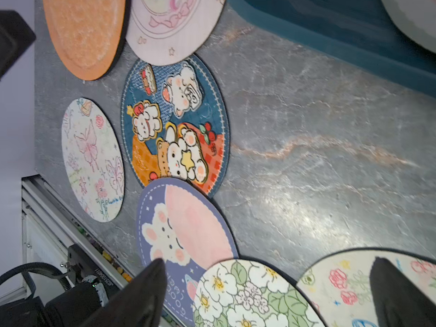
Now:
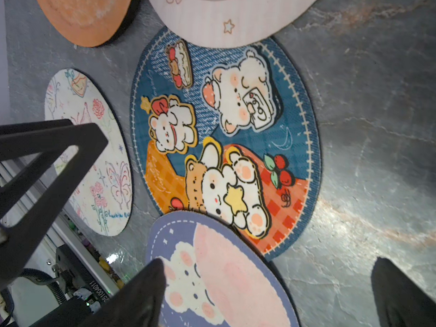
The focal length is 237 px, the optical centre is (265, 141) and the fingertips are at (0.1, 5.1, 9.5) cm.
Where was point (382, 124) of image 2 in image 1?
[252, 90]
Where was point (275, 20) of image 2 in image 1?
[194, 43]
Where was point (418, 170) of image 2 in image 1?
[272, 112]
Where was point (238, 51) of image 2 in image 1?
[178, 65]
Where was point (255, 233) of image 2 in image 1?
[200, 180]
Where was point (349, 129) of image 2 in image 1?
[238, 97]
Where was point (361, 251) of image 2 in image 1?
[256, 171]
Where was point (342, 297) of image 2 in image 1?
[253, 208]
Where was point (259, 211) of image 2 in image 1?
[201, 163]
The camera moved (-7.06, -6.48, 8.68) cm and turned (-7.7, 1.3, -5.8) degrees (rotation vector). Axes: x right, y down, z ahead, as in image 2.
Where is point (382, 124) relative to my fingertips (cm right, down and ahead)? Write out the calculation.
Match in image 1: (252, 90)
Lens distortion: small
Corrected for the turn = (252, 90) rotated by (7.7, -1.3, 5.8) degrees = (253, 54)
Disparity in x = 253 - 382 = -129 px
Pixels from centre = 253 - 265 = -12 px
Depth = (focal length * move right - pixels from centre * move ahead) / disparity = (237 * (-7.06) - (-12) * 8.68) / (-129) = (-1673.22 - (-104.16)) / (-129) = -1569.06 / (-129) = 12.2 cm
Right of the camera = (x - centre x) * depth / focal length = (382 - 265) * 12.2 / 237 = 6.0 cm
Down from the camera = (y - centre y) * depth / focal length = (124 - 141) * 12.2 / 237 = -0.9 cm
Offset = (right, down, depth) - fingertips = (6.0, -0.9, 12.2) - (0.1, 5.1, 9.5) = (5.9, -6.0, 2.7) cm
Between the fingers? no
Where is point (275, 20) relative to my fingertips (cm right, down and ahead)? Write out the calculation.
Match in image 1: (194, 43)
Lens distortion: small
Corrected for the turn = (194, 43) rotated by (7.7, -1.3, 5.8) degrees = (196, -5)
Disparity in x = 196 - 275 = -79 px
Pixels from centre = 196 - 265 = -69 px
Depth = (focal length * move right - pixels from centre * move ahead) / disparity = (237 * (-7.06) - (-69) * 8.68) / (-79) = (-1673.22 - (-598.92)) / (-79) = -1074.3 / (-79) = 13.6 cm
Right of the camera ~ 0.6 cm
Down from the camera ~ -6.4 cm
Offset = (right, down, depth) - fingertips = (0.6, -6.4, 13.6) - (0.1, 5.1, 9.5) = (0.5, -11.5, 4.1) cm
Between the fingers? no
